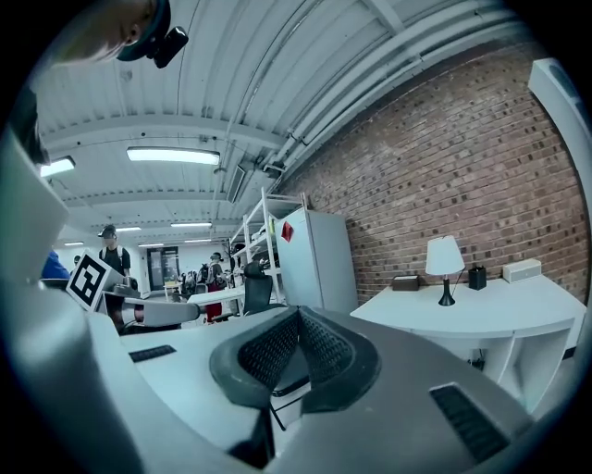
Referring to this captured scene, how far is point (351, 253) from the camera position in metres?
1.449

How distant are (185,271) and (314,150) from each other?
216.61 inches

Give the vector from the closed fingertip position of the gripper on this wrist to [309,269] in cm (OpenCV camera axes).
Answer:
(10.0, 19.0, 96.1)

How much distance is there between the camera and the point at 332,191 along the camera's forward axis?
1.606 meters

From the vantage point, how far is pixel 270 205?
5.854 feet

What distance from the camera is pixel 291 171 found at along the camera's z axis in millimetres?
2279

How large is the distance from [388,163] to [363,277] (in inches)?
44.52

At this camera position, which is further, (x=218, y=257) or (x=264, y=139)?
(x=218, y=257)

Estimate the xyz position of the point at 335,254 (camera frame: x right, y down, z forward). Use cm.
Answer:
(33.9, 13.8, 121.6)

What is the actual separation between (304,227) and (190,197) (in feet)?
10.120

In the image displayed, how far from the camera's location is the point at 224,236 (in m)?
4.559

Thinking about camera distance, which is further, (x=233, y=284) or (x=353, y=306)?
(x=233, y=284)

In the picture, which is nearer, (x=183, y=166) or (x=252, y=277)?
(x=252, y=277)

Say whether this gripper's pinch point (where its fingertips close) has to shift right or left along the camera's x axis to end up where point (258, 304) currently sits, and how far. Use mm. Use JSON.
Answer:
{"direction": "left", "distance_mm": 395}

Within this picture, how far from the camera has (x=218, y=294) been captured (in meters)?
1.884

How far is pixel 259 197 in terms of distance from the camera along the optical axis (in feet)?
9.967

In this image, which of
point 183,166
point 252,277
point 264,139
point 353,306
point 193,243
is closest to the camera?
point 353,306

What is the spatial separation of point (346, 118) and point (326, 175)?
733mm

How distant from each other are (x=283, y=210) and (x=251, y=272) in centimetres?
103.6

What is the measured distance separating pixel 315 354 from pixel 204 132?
2.168 meters

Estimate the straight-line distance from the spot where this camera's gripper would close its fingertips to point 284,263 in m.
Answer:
1.274

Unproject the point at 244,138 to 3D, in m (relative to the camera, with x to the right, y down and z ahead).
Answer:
(-0.695, -1.323, 1.539)

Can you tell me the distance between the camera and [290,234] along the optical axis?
123.5cm

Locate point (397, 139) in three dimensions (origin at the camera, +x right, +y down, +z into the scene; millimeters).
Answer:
(893, -890, 930)

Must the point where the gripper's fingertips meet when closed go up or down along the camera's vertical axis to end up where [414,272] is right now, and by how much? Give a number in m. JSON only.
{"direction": "down", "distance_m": 0.225}

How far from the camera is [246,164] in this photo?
211.6 centimetres

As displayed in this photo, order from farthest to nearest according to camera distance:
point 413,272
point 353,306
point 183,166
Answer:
point 183,166 > point 353,306 > point 413,272
